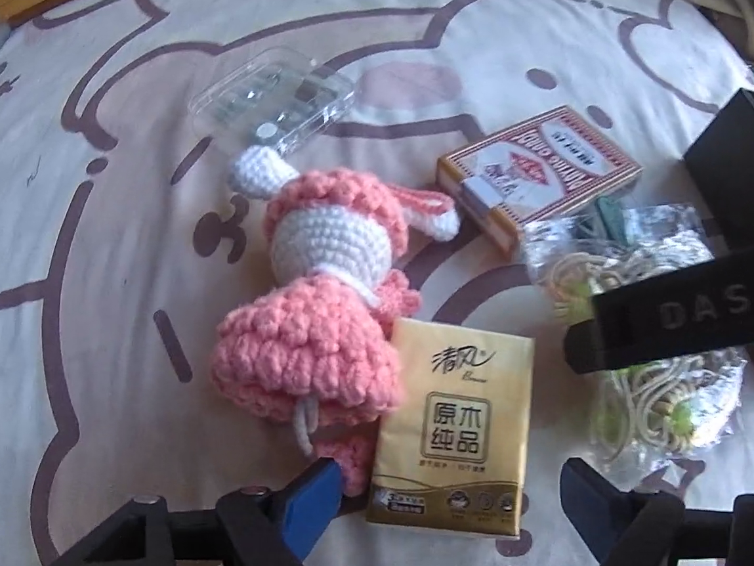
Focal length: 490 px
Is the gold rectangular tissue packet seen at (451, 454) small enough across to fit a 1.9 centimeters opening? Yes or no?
no
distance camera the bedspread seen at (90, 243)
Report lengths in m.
around 0.191 meters
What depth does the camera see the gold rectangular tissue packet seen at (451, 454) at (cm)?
around 14.0 centimeters
